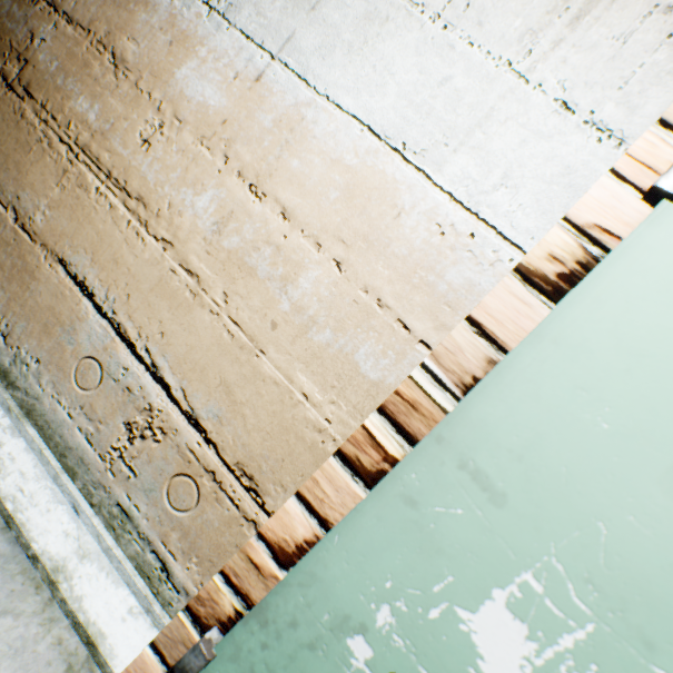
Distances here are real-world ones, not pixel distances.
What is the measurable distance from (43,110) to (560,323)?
70.4 inches

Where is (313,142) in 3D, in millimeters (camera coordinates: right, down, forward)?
(-67, -565, 1049)

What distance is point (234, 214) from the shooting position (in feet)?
3.59

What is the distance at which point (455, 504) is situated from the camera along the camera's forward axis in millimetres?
556

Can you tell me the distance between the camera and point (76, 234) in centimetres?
124

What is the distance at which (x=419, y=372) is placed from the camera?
63 cm

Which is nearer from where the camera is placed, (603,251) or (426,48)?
(603,251)

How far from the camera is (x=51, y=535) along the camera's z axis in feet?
3.59

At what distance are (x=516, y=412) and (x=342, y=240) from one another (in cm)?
65

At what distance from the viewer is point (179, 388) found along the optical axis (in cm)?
110

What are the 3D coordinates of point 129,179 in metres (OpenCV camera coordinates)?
(-0.69, -0.52, 1.20)

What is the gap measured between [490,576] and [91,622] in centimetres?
115

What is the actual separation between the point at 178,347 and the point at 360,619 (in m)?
0.86

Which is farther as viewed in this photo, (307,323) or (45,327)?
(45,327)

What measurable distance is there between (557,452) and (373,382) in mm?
495

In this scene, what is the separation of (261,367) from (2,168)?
4.20ft

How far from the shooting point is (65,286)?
4.05ft

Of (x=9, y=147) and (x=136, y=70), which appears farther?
(x=9, y=147)

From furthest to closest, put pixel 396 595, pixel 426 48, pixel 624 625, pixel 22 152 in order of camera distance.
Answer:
pixel 22 152 > pixel 426 48 > pixel 396 595 > pixel 624 625

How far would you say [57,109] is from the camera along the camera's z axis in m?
1.30

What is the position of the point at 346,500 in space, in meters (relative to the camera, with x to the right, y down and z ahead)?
(0.02, 0.30, 0.65)

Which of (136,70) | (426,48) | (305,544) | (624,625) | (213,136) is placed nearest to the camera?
(624,625)

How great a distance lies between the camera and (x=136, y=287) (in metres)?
1.16
